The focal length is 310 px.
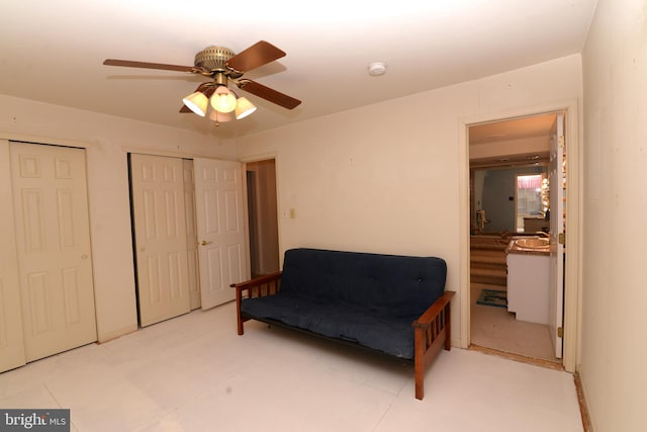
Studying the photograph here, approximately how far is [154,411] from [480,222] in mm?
7652

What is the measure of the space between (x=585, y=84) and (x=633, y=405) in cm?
186

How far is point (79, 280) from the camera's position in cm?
298

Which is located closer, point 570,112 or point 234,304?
point 570,112

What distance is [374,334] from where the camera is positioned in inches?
88.7

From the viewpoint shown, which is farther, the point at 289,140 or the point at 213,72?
the point at 289,140

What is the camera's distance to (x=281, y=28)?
1.71 m

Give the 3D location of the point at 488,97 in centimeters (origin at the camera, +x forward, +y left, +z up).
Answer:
(247, -131, 94)

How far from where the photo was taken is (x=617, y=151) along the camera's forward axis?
133 centimetres

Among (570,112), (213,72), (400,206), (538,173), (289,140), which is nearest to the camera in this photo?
(213,72)

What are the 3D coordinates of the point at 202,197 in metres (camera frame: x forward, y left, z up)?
(3.81, 1.47, 0.22)

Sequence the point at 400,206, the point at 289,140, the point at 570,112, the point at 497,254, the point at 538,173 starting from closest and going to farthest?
the point at 570,112 → the point at 400,206 → the point at 289,140 → the point at 497,254 → the point at 538,173

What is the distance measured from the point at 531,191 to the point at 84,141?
867 centimetres

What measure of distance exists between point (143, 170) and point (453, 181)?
3172mm

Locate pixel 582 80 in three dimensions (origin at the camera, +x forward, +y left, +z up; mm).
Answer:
(2111, -1753, 916)

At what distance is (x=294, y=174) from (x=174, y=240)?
63.9 inches

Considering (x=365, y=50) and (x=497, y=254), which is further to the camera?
(x=497, y=254)

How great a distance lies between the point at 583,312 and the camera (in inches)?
83.7

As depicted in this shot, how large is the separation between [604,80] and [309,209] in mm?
2657

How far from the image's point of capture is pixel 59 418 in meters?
1.99

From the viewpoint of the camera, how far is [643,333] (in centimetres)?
102

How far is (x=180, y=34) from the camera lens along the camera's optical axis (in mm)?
1738

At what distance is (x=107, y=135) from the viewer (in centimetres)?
315
